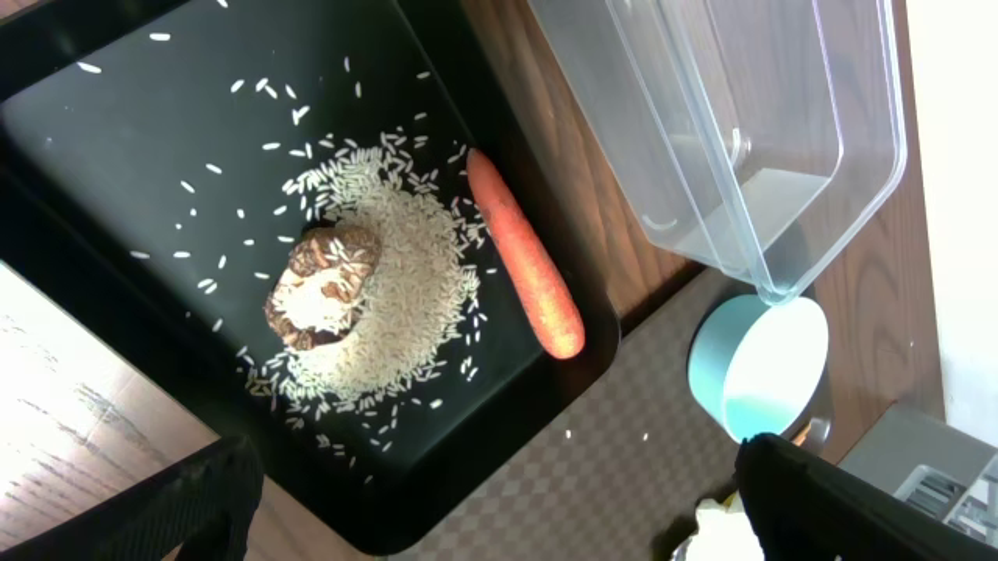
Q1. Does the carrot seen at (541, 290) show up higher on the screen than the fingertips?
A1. yes

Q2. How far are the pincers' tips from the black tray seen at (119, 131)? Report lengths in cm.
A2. 20.5

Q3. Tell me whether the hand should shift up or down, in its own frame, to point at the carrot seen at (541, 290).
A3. down

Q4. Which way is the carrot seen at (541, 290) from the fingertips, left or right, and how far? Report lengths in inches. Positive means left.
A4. -0.9

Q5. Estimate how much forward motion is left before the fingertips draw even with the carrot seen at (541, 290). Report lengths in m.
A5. 0.184

